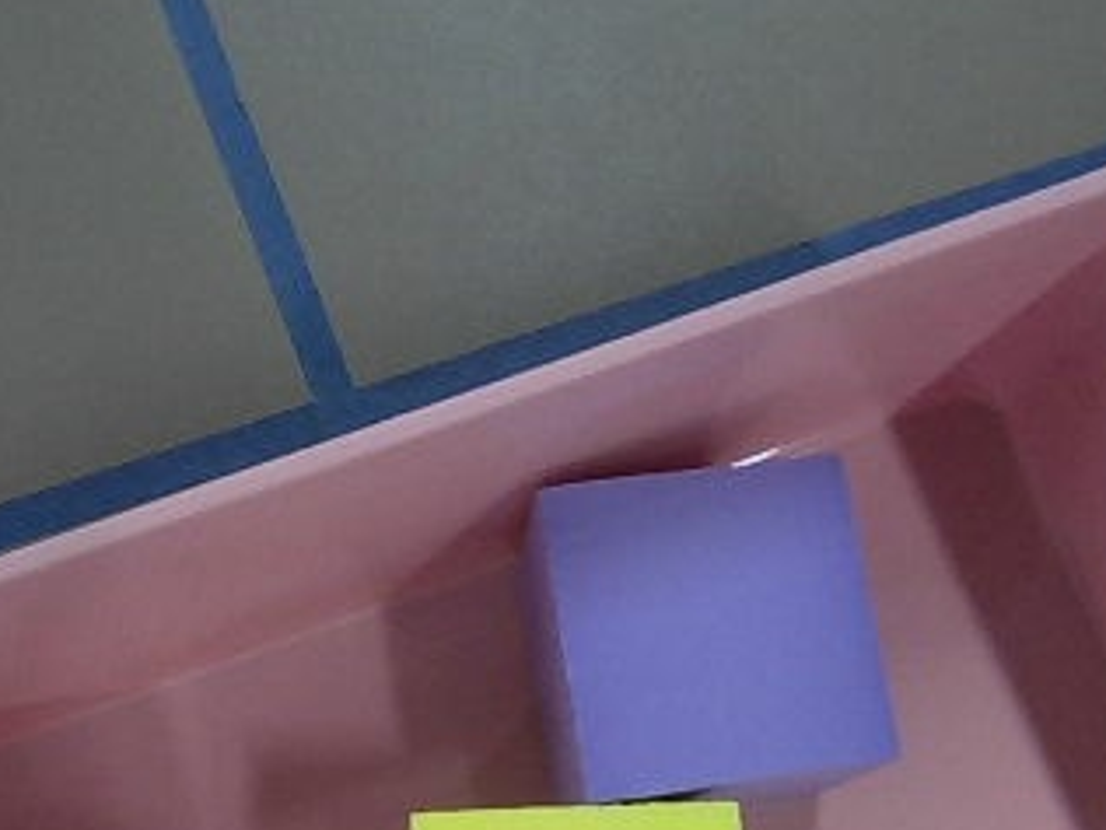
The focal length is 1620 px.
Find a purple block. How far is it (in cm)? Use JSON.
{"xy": [701, 593], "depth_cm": 30.7}
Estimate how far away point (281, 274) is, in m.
0.38
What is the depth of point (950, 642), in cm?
37.4
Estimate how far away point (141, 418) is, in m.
0.38
